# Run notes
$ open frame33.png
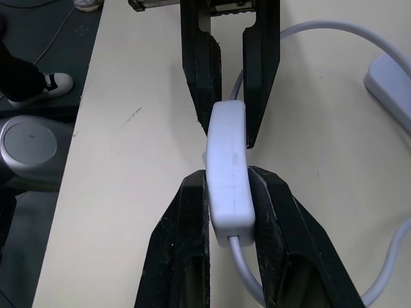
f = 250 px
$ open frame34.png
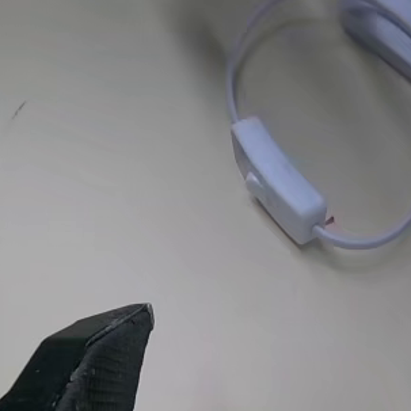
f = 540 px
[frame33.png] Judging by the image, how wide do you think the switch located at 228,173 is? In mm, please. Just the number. 13
